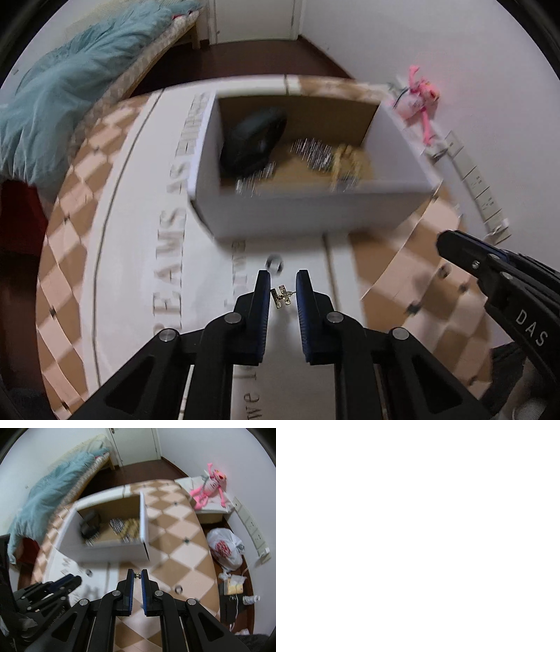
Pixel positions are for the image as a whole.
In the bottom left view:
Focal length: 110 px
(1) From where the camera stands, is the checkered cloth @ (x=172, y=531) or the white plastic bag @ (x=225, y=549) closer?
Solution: checkered cloth
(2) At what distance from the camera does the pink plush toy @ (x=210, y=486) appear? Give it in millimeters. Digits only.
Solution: 520
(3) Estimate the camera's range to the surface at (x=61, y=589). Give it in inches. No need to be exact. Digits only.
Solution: 4
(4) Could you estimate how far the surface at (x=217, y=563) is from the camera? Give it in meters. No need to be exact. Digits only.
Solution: 0.53
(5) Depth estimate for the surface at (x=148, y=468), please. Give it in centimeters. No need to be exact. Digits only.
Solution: 150
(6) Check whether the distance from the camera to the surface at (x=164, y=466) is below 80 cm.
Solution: no
